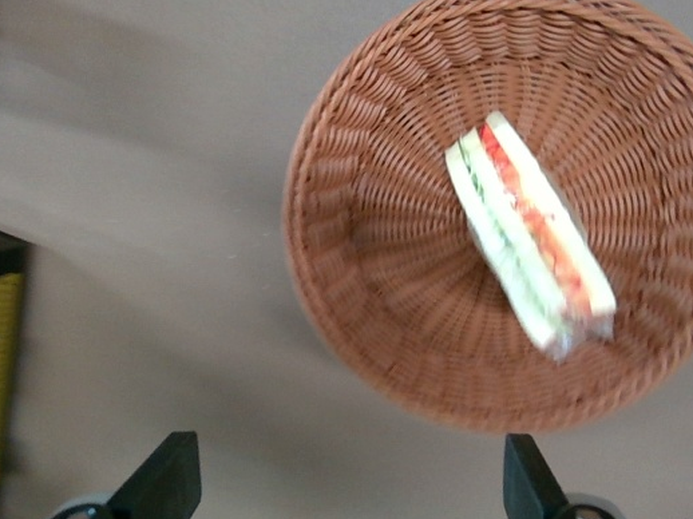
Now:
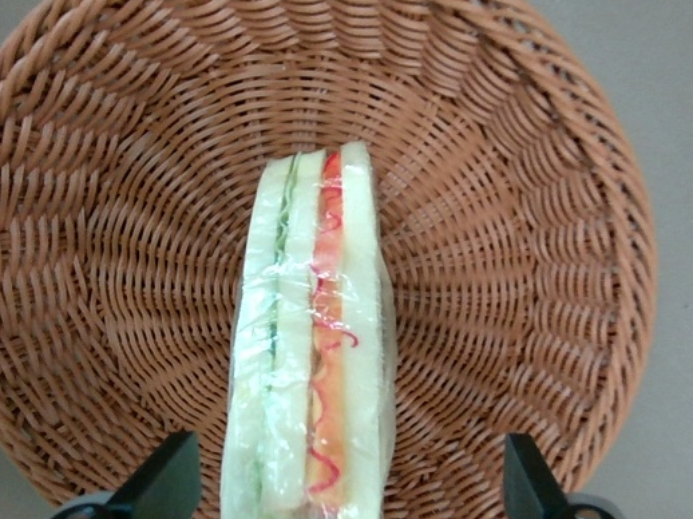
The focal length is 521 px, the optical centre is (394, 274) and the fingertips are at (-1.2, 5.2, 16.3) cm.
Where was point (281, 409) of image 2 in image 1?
[531, 267]
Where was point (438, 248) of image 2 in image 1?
[585, 177]
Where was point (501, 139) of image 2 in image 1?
[622, 95]
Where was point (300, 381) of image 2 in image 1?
[533, 249]
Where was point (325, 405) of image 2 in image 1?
[554, 254]
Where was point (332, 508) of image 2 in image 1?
[585, 301]
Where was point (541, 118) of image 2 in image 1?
[654, 71]
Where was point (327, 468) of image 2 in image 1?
[572, 284]
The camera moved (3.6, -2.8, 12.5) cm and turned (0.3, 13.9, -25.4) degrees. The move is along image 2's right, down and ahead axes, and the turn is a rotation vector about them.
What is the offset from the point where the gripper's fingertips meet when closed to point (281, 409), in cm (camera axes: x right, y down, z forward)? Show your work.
Match in image 1: (531, 267)
Lens distortion: small
Without the rotation = (531, 267) rotated by (-0.3, -13.9, 25.4) degrees = (395, 300)
Disparity in x = 395 - 281 = 114 px
Pixels from centre = 395 - 394 = 1 px
Depth = (focal length * move right - pixels from centre * move ahead) / disparity = (521 * 3.6 - 1 * 12.5) / 114 = (1875.6 - 12.5) / 114 = 1863.1 / 114 = 16.3 cm
Right of the camera = (x - centre x) * depth / focal length = (281 - 394) * 16.3 / 521 = -3.5 cm
Down from the camera = (y - centre y) * depth / focal length = (409 - 274) * 16.3 / 521 = 4.2 cm
Offset = (right, down, depth) - fingertips = (-3.5, 4.2, 16.3) - (-1.2, 5.2, 16.3) = (-2.3, -1.0, 0.0) cm
Between the fingers? maybe
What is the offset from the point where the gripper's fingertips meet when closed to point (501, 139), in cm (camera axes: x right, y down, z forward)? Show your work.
Match in image 1: (622, 95)
Lens distortion: too large to triangulate
Depth: about 23.6 cm
Right of the camera = (x - centre x) * depth / focal length = (501 - 394) * 23.6 / 521 = 4.8 cm
Down from the camera = (y - centre y) * depth / focal length = (139 - 274) * 23.6 / 521 = -6.1 cm
Offset = (right, down, depth) - fingertips = (4.8, -6.1, 23.6) - (-1.2, 5.2, 16.3) = (6.0, -11.3, 7.3) cm
Between the fingers? no
